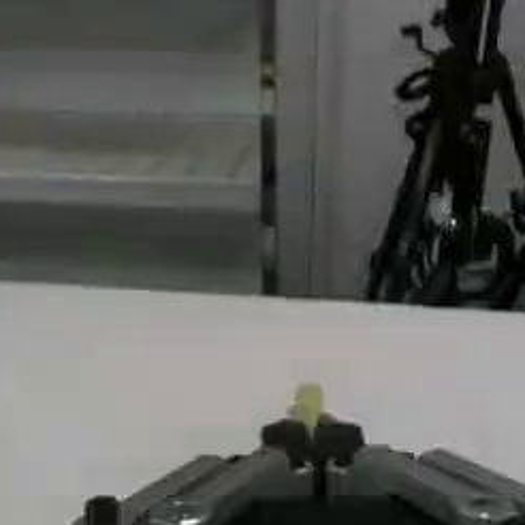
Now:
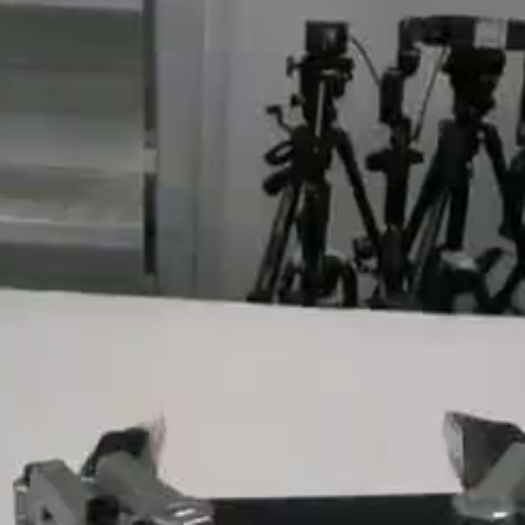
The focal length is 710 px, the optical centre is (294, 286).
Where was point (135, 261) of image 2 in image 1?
[251, 223]
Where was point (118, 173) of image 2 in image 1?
[231, 116]
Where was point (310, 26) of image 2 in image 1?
out of view
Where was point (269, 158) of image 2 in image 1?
[402, 93]
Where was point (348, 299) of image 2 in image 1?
[503, 265]
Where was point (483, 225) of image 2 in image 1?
out of view
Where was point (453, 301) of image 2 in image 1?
out of view
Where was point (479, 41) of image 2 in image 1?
out of view
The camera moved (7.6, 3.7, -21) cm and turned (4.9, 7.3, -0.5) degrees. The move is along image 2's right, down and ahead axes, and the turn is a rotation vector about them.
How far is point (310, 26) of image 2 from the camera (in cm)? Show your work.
Match in image 1: out of view, so can't triangulate
Estimated depth ≈ 108.4 cm
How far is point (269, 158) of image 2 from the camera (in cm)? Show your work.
Match in image 1: (402, 93)
Lens distortion: small
With the camera's turn undone = (402, 93) rotated by (-4.9, -7.3, 0.5) degrees = (311, 159)
Disparity in x = 311 - 269 = 42 px
Pixels from centre = 311 - 294 = 17 px
Depth = (focal length * move right - pixels from centre * move ahead) / disparity = (710 * 7.6 - 17 * (-21)) / 42 = (5396 - (-357)) / 42 = 5753 / 42 = 137.0 cm
